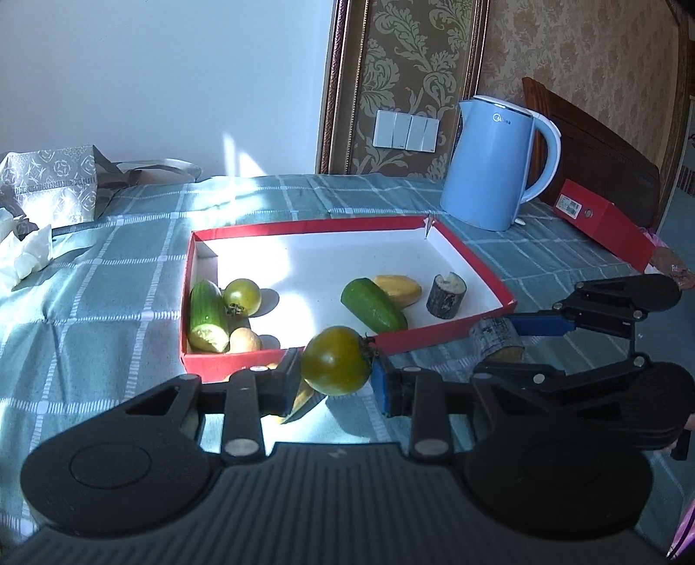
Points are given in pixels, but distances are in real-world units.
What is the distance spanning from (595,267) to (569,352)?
32.4 centimetres

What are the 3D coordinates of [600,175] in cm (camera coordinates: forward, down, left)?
(99.8, -43.3, -113.9)

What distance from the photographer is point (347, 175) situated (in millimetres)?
682

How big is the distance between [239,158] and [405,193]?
405 mm

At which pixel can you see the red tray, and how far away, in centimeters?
(473, 261), 36.2 centimeters

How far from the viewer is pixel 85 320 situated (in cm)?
24.4

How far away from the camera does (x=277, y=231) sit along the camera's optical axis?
1.234 feet

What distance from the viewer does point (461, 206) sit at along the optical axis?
1.777 feet

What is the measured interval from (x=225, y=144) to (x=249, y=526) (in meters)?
0.777

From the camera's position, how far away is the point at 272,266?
1.155ft

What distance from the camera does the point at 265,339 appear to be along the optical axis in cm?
26.6

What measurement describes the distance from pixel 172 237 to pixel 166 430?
0.382 meters

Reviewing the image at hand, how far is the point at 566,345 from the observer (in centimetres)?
30.0

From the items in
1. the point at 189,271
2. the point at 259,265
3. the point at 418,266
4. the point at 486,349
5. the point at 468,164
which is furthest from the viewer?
the point at 468,164

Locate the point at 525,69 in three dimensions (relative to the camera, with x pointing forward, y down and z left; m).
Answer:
(0.743, -0.655, -0.599)

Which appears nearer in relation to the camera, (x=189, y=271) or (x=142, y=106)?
(x=189, y=271)

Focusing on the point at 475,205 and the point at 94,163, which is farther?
the point at 475,205

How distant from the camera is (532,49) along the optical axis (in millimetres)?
705
